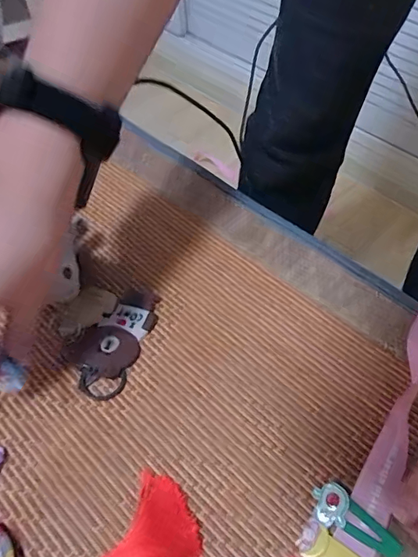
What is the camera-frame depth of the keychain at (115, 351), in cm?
33.3
